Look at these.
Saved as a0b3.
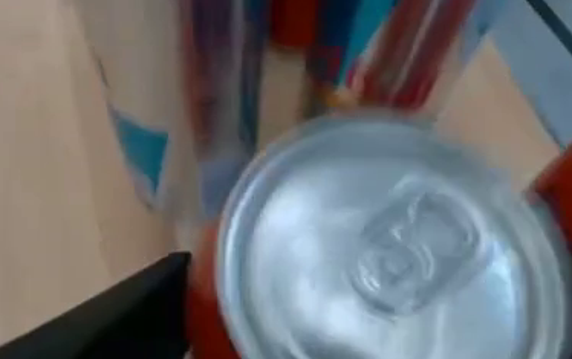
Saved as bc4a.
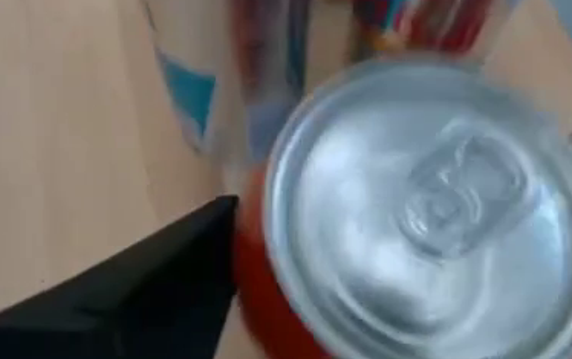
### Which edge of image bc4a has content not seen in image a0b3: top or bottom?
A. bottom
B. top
A. bottom

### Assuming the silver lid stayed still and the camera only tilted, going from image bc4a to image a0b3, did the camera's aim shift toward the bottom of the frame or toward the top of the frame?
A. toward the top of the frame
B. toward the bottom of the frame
A. toward the top of the frame

